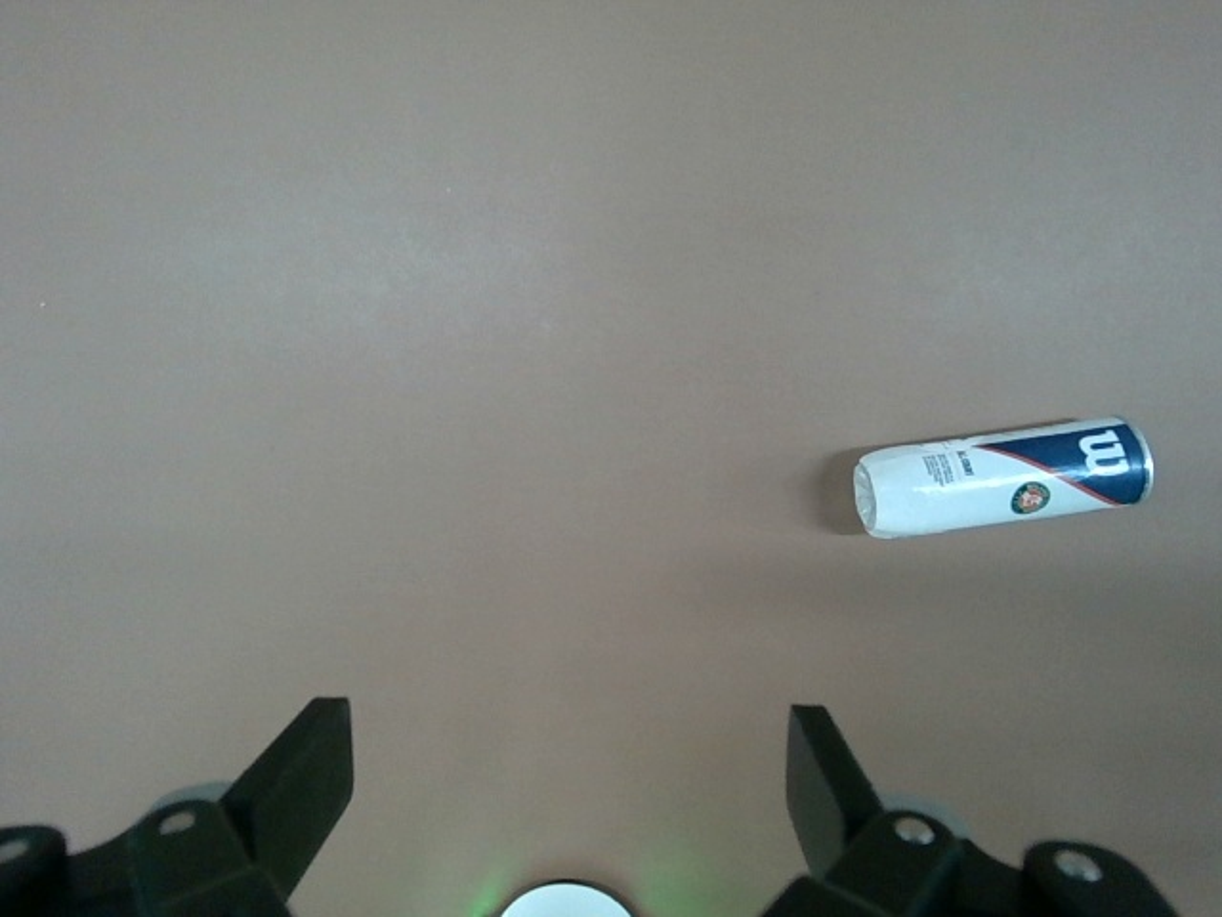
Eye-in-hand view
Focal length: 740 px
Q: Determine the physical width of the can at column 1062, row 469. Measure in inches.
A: Roughly 3 inches.
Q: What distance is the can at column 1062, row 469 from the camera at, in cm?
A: Roughly 57 centimetres.
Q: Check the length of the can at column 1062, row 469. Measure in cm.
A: Roughly 22 centimetres.
